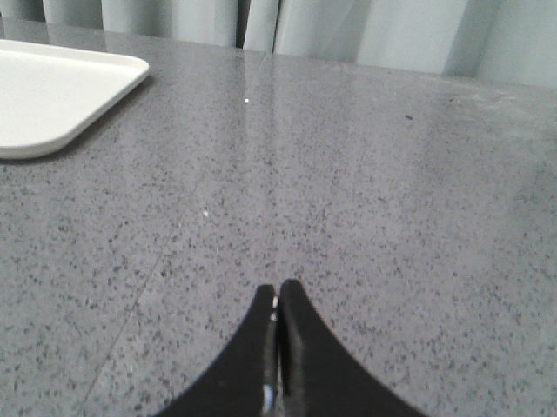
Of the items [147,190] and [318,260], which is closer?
[318,260]

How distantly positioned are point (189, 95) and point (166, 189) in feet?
0.568

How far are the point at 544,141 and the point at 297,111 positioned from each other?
0.237 metres

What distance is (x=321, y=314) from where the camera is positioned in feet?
0.636

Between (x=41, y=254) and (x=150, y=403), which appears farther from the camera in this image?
(x=41, y=254)

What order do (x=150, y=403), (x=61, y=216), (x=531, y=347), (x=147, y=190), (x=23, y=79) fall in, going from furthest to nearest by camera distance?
(x=23, y=79) → (x=147, y=190) → (x=61, y=216) → (x=531, y=347) → (x=150, y=403)

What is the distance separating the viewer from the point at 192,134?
340 millimetres

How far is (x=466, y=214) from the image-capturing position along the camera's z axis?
28.1 centimetres

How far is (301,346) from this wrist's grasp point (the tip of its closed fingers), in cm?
3.6

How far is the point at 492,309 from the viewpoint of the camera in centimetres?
20.8

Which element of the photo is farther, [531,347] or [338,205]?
[338,205]

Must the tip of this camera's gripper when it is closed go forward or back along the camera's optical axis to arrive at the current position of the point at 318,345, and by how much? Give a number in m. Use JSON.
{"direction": "back", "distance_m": 0.036}

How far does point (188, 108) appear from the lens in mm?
386

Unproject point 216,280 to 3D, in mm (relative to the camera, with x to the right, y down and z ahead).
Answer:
(-28, 39, 205)

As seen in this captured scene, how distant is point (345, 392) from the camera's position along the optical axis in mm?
66

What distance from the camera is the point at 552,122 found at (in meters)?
0.463

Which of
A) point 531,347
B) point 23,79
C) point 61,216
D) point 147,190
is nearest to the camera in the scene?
point 531,347

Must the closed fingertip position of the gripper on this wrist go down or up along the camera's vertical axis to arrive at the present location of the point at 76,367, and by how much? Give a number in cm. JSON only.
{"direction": "down", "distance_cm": 3.0}

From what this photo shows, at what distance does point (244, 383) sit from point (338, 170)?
0.256 m

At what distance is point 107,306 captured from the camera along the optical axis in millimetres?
185

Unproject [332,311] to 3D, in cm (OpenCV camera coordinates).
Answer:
(2.6, 5.2, 19.6)

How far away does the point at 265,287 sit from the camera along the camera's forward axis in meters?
0.111

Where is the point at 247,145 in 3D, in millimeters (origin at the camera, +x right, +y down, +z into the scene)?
(-22, -41, 334)

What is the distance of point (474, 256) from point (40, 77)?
0.398 metres

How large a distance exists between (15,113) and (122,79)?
0.384ft

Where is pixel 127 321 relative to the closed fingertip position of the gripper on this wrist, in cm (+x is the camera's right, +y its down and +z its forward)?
(-6.5, 1.9, 6.3)

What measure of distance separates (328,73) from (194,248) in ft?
1.221
